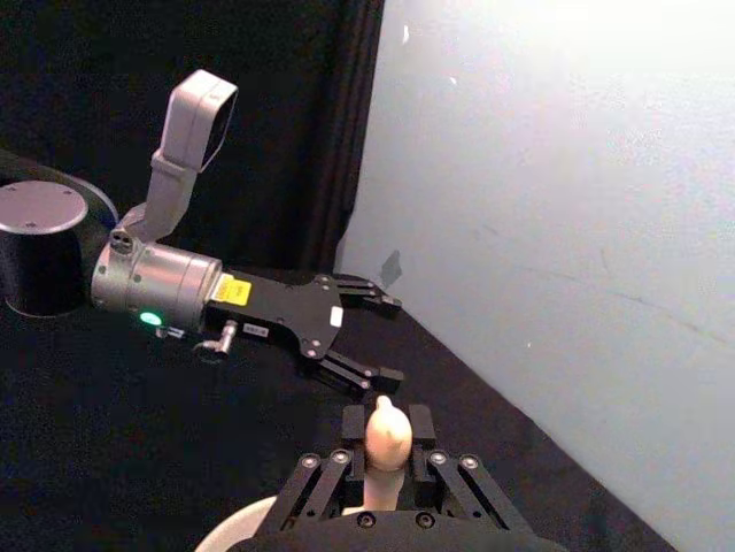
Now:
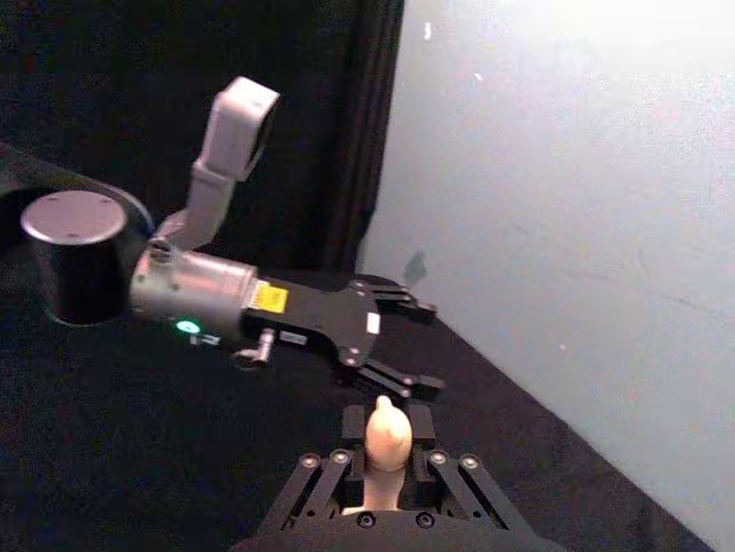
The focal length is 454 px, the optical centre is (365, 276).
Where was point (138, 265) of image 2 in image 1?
[100, 256]
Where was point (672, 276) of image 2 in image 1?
[631, 277]
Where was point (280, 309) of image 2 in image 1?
[243, 302]
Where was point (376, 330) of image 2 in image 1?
[338, 323]
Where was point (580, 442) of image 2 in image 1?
[544, 438]
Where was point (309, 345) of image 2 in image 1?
[271, 337]
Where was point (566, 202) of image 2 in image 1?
[535, 205]
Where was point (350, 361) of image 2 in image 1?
[311, 353]
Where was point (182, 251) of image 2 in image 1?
[143, 242]
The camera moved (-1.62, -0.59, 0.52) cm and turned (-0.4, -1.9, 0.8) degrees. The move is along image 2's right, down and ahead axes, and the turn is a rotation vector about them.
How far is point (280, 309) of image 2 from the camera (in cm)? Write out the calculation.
Same point in image 1: (243, 302)
Lens distortion: small
Corrected for the turn = (243, 302) rotated by (0.4, 1.9, -0.8) degrees = (259, 300)
Parallax in x = 259 - 280 = -21 px
Pixels from centre = 259 - 365 = -106 px
Depth = (focal length × move right - pixels from centre × move ahead) / parallax = (454 × (-1.62) - (-106) × 0.52) / (-21) = (-735.48 - (-55.12)) / (-21) = -680.36 / (-21) = 32.4 cm
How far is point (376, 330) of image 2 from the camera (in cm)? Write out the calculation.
Same point in image 1: (338, 323)
Lens distortion: small
Corrected for the turn = (338, 323) rotated by (0.4, 1.9, -0.8) degrees = (354, 320)
Parallax in x = 354 - 376 = -22 px
Pixels from centre = 354 - 365 = -11 px
Depth = (focal length × move right - pixels from centre × move ahead) / parallax = (454 × (-1.62) - (-11) × 0.52) / (-22) = (-735.48 - (-5.72)) / (-22) = -729.76 / (-22) = 33.2 cm
